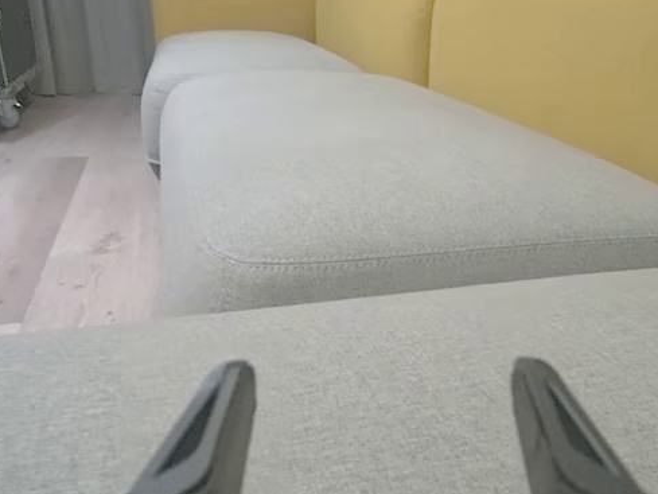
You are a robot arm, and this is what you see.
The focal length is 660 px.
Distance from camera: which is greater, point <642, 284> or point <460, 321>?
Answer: Point <642, 284> is farther.
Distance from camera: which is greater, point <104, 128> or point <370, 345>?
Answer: Point <104, 128> is farther.
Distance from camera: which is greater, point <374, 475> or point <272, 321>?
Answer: Point <272, 321> is farther.
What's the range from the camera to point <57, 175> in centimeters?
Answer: Looks like 199.2cm.
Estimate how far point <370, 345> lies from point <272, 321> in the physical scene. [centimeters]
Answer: Somewhere around 6.6cm.
